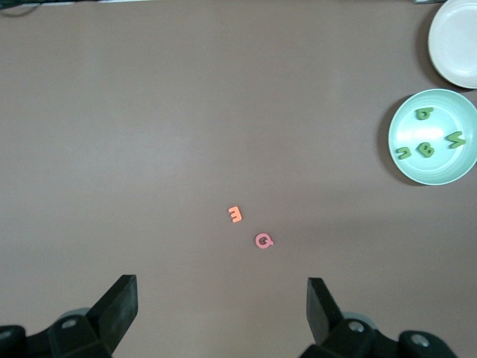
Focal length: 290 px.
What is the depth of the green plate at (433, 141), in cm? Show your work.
Physical size: about 19.7 cm
Edges: (432, 89), (432, 184)
Size in the image = 184 - 89 = 95 px
Depth = focal length * physical size / size in the image = 290 * 19.7 / 95 = 60.1 cm
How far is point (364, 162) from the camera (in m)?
0.622
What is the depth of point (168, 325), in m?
0.640
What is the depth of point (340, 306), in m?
0.639
